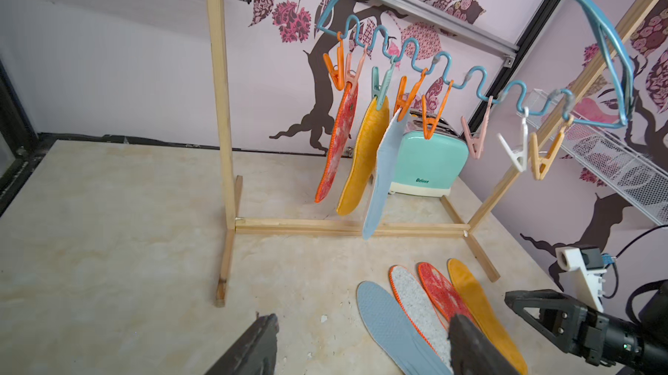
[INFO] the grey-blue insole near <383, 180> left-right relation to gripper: Right
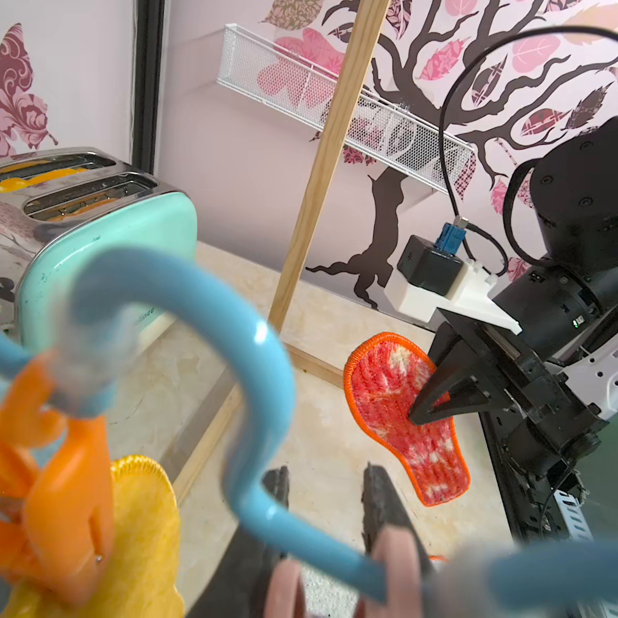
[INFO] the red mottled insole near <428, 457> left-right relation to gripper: Right
